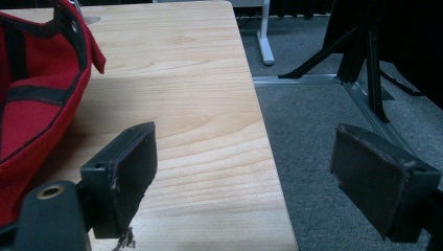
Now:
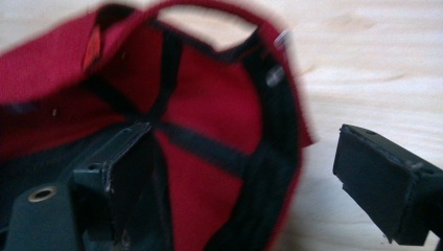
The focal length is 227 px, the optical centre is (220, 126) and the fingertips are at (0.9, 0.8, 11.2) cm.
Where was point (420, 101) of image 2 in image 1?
[218, 71]
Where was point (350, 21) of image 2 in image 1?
[181, 39]
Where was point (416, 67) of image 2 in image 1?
[218, 55]
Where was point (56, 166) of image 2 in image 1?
out of view
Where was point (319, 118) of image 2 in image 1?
[151, 88]
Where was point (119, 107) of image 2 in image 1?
out of view
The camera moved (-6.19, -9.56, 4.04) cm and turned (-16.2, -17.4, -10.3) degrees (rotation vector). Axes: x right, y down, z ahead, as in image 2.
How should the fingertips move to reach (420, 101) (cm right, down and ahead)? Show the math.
In image 1: (218, 71)
Lens distortion: small
Corrected for the turn = (218, 71) rotated by (16.2, 17.4, 10.3) degrees = (312, -2)
Parallax in x = 312 - 420 = -108 px
Pixels from centre = 312 - 220 = 92 px
Depth = (focal length · move right - pixels from centre · move ahead) / parallax = (227 · (-6.19) - 92 · 4.04) / (-108) = (-1405.13 - 371.68) / (-108) = -1776.81 / (-108) = 16.5 cm
Right of the camera ≈ 14.7 cm
Down from the camera ≈ -1.8 cm
From the fingertips = (right, down, depth) - fingertips = (14.7, -1.8, 16.5) - (0.9, 0.8, 11.2) = (13.8, -2.6, 5.3) cm
Between the fingers? no
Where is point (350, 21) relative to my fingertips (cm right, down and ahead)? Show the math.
In image 1: (181, 39)
Lens distortion: small
Corrected for the turn = (181, 39) rotated by (16.2, 17.4, 10.3) degrees = (276, -47)
Parallax in x = 276 - 350 = -74 px
Pixels from centre = 276 - 220 = 56 px
Depth = (focal length · move right - pixels from centre · move ahead) / parallax = (227 · (-6.19) - 56 · 4.04) / (-74) = (-1405.13 - 226.24) / (-74) = -1631.37 / (-74) = 22.0 cm
Right of the camera = (x - centre x) · depth / focal length = (350 - 220) · 22.0 / 227 = 12.6 cm
Down from the camera = (y - centre y) · depth / focal length = (21 - 126) · 22.0 / 227 = -10.2 cm
From the fingertips = (right, down, depth) - fingertips = (12.6, -10.2, 22.0) - (0.9, 0.8, 11.2) = (11.7, -11.0, 10.8) cm
Between the fingers? no
